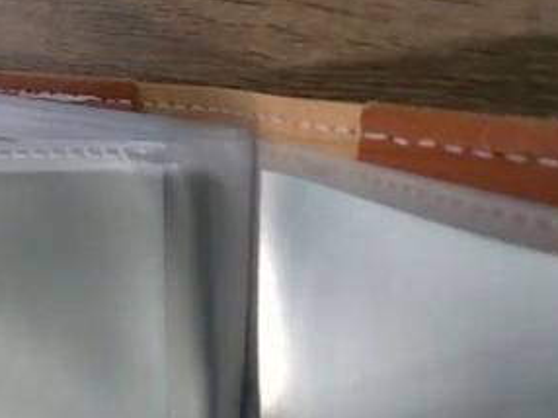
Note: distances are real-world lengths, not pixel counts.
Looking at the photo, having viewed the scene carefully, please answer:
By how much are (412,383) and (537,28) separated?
0.037 metres

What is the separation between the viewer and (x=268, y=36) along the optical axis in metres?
0.097

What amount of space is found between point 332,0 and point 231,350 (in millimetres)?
44

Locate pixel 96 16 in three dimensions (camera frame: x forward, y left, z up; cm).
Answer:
(11.6, 2.8, 2.9)

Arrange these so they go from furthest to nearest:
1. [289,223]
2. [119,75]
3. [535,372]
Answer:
[119,75] > [289,223] > [535,372]

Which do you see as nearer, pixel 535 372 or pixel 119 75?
pixel 535 372

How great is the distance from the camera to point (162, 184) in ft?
0.300

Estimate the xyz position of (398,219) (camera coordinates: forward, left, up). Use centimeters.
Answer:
(8.0, -1.2, -0.1)

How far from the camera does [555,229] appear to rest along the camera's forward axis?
0.068 meters

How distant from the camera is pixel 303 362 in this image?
91mm

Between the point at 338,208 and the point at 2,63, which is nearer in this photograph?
the point at 338,208

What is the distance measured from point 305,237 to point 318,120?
1.4 centimetres

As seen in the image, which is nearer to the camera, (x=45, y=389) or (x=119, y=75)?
(x=45, y=389)

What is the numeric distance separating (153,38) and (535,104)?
0.055 m

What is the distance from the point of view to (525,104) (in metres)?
0.079

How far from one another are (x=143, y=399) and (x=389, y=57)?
5.1 centimetres

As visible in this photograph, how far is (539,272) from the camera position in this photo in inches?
2.74

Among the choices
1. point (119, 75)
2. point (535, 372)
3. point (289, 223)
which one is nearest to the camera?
point (535, 372)

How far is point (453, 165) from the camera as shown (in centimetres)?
7.7

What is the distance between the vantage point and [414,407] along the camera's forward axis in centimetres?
7.9

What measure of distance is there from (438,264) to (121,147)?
39 millimetres

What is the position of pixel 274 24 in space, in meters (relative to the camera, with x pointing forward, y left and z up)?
(0.096, 0.001, 0.023)

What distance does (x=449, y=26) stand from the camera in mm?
83
